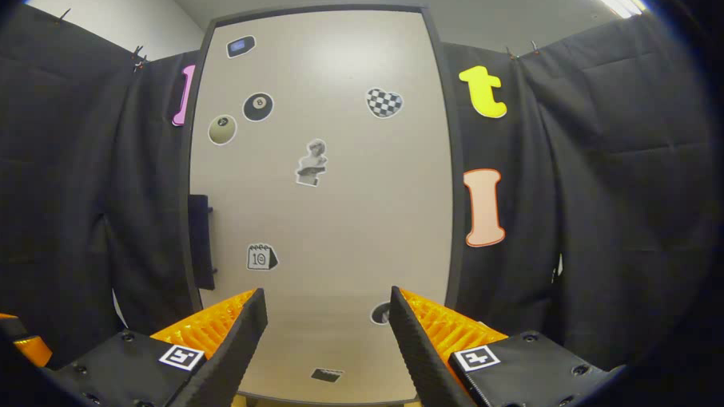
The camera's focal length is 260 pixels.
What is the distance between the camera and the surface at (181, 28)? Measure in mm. 1482 mm.
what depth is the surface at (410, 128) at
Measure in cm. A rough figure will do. 31 cm.
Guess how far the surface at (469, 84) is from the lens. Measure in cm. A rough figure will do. 104 cm.
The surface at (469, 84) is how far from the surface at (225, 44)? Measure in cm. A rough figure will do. 111 cm.
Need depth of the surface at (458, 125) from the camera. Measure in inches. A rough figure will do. 12 in.
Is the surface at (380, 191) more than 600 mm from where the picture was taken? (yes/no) No.
